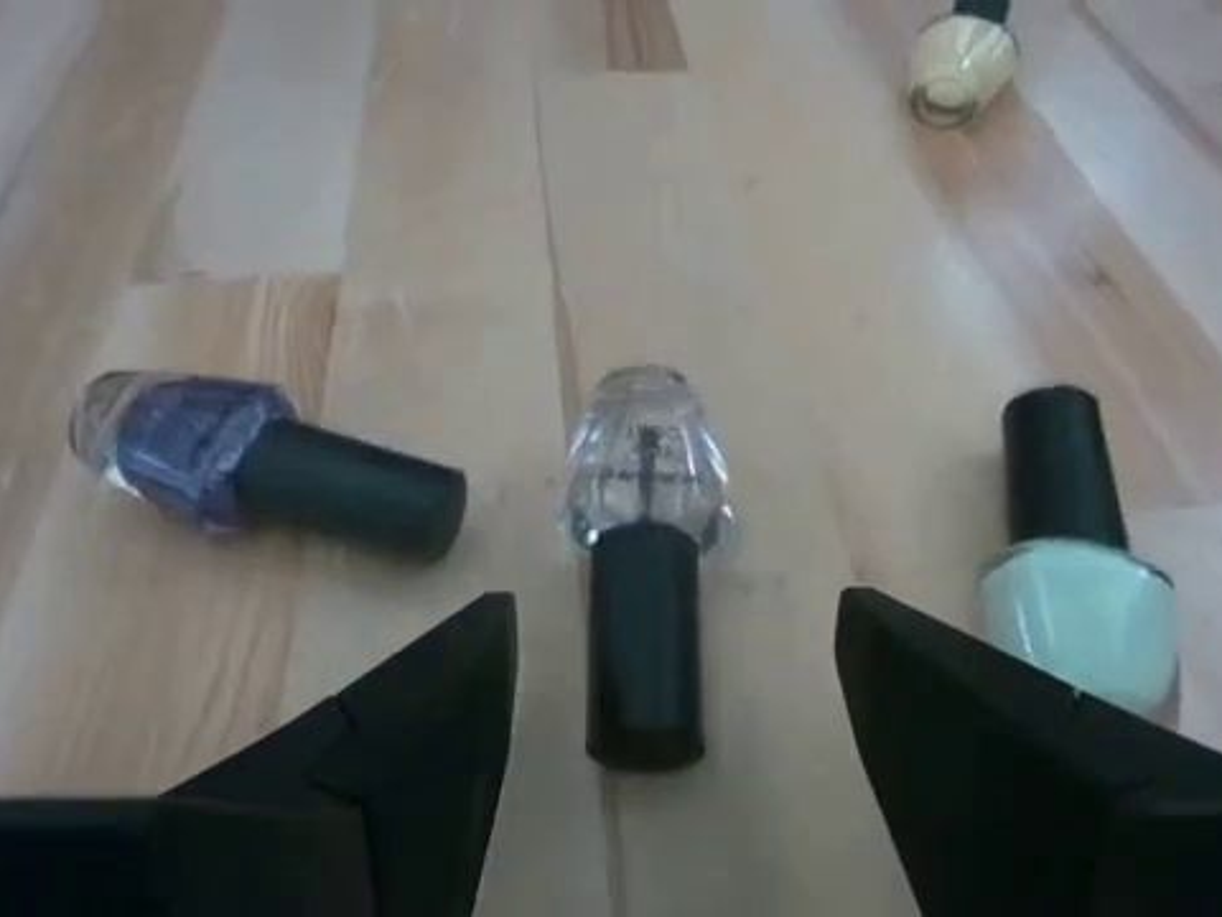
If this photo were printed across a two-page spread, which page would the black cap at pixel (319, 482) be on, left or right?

left

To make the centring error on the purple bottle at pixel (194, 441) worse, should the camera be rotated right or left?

right

